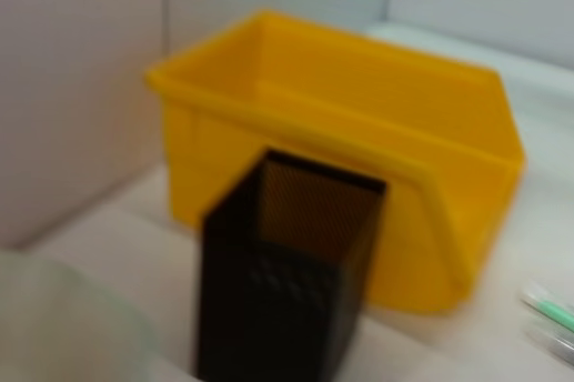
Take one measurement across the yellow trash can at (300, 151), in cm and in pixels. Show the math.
Physical size ≈ 23.6 cm
Endpoints: (164, 115), (507, 206)
Apparent size = √((507 - 164)² + (206 - 115)²) = 355 px
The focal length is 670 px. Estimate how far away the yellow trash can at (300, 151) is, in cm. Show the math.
Depth = focal length × physical size / apparent size = 670 × 23.6 / 355 = 44.5 cm
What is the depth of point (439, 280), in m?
0.384
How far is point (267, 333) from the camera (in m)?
0.322
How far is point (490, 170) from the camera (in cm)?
48.6
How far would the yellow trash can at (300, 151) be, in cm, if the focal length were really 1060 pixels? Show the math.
Depth = focal length × physical size / apparent size = 1060 × 23.6 / 355 = 70.5 cm
